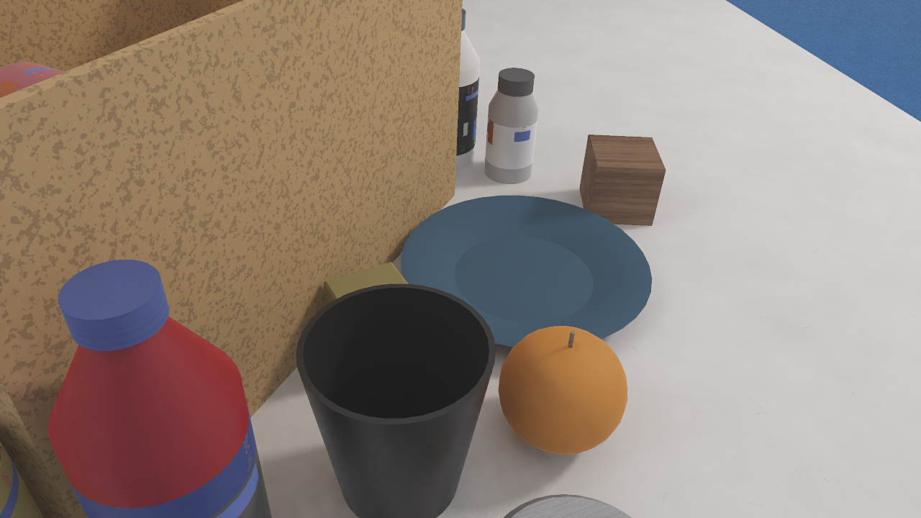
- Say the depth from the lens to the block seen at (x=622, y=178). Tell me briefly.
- Depth: 54.7 cm.
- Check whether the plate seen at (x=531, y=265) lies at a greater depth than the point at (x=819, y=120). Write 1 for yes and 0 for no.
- 0
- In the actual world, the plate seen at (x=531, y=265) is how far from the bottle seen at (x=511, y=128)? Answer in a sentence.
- That's roughly 13.4 cm.
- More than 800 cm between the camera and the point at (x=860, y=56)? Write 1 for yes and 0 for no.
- 0
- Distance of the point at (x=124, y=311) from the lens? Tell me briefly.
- 21.2 cm or so.
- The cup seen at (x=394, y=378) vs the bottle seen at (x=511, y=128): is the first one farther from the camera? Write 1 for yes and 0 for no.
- 0
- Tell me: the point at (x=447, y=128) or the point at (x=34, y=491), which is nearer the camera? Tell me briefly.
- The point at (x=34, y=491), I think.
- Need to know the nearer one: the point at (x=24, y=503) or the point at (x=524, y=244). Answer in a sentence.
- The point at (x=24, y=503) sits closer.
